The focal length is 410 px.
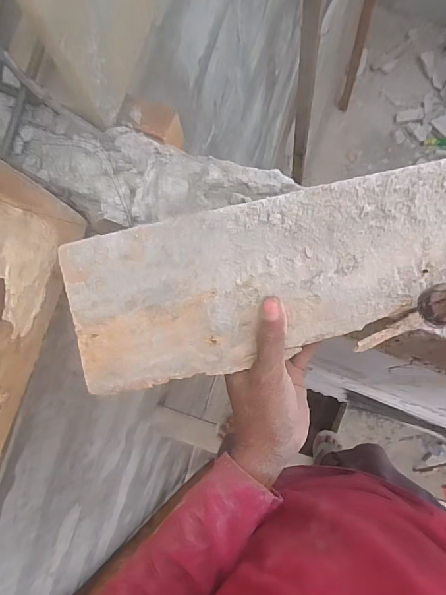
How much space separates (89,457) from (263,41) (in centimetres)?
125.2

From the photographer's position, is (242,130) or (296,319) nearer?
(296,319)

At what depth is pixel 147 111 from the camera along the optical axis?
0.498 m

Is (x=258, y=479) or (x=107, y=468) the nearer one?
(x=258, y=479)

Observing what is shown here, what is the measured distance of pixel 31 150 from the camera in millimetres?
434

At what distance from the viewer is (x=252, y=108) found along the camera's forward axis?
56.73 inches

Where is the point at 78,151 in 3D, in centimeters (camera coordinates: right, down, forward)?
(-13.4, -12.8, 42.2)

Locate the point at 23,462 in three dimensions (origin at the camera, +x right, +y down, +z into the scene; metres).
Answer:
(-0.351, 0.293, 0.680)

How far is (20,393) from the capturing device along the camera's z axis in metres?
0.394

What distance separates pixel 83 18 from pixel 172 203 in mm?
144

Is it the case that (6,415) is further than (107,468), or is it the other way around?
(107,468)

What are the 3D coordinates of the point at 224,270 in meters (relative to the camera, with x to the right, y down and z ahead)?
(0.002, -0.017, 0.351)

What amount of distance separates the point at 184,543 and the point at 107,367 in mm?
169

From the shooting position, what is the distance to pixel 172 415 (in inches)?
59.51

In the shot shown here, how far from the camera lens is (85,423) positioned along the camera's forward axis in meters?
0.864

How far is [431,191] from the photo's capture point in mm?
327

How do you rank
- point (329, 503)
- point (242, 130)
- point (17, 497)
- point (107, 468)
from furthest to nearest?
point (242, 130) → point (107, 468) → point (17, 497) → point (329, 503)

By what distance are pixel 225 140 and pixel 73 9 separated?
944 mm

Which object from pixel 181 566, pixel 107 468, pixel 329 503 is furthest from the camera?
pixel 107 468

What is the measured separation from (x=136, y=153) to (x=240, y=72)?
0.949 m

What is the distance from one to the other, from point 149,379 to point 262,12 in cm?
121.6

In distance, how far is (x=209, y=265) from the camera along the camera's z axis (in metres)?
0.353

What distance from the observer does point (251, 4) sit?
115.8cm
